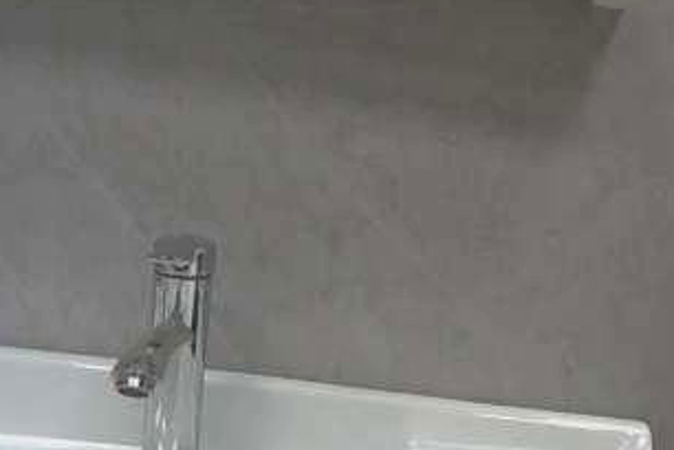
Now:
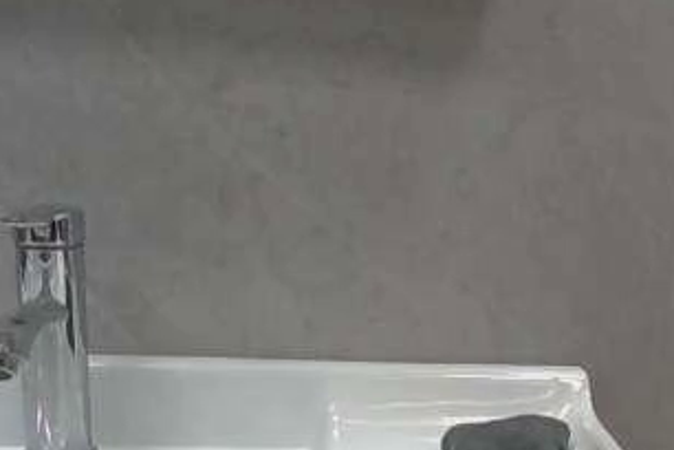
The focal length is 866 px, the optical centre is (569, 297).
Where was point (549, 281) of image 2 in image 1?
[623, 338]
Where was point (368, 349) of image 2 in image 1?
[450, 387]
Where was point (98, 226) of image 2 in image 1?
[223, 255]
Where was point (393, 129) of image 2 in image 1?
[493, 187]
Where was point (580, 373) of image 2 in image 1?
[644, 429]
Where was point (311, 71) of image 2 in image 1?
[425, 129]
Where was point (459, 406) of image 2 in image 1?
out of view
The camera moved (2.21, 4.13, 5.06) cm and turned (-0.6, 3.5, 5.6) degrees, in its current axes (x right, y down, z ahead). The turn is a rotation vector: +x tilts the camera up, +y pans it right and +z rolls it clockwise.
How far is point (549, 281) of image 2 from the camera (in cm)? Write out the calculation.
In image 1: (623, 338)
Lens distortion: small
Corrected for the turn = (623, 338) rotated by (0.6, -3.5, -5.6) degrees = (573, 326)
Disparity in y = 326 - 281 = 45 px
Pixels from centre = 326 - 297 = 29 px
Depth = (focal length × move down - pixels from centre × move ahead) / disparity = (866 × 4.13 - 29 × 5.06) / 45 = (3576.58 - 146.74) / 45 = 3429.84 / 45 = 76.2 cm
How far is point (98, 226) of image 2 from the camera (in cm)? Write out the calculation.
In image 1: (223, 255)
Lens distortion: small
Corrected for the turn = (223, 255) rotated by (0.6, -3.5, -5.6) degrees = (157, 282)
Disparity in x = 157 - 98 = 59 px
Pixels from centre = 157 - 569 = -412 px
Depth = (focal length × move right - pixels from centre × move ahead) / disparity = (866 × 2.21 - (-412) × 5.06) / 59 = (1913.86 - (-2084.72)) / 59 = 3998.58 / 59 = 67.8 cm
